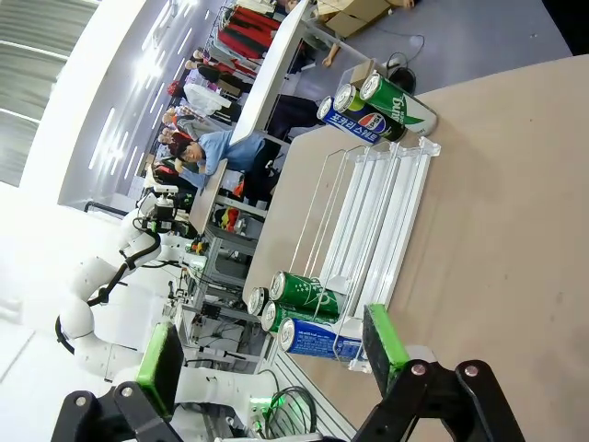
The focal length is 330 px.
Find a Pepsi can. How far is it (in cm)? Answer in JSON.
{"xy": [348, 103], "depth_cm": 54.8}
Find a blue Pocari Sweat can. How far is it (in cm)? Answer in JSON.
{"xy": [328, 114], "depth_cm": 61.8}
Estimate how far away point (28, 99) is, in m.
3.194
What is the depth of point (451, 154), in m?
0.470
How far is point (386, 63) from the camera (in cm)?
251.3
